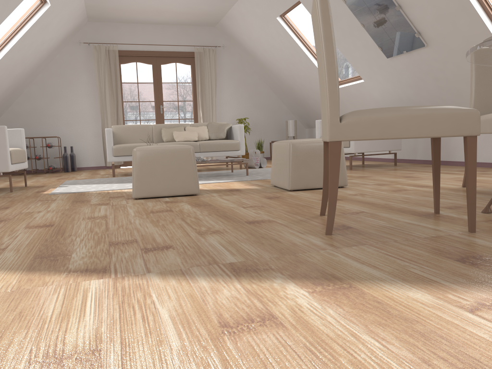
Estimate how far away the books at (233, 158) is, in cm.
509.1
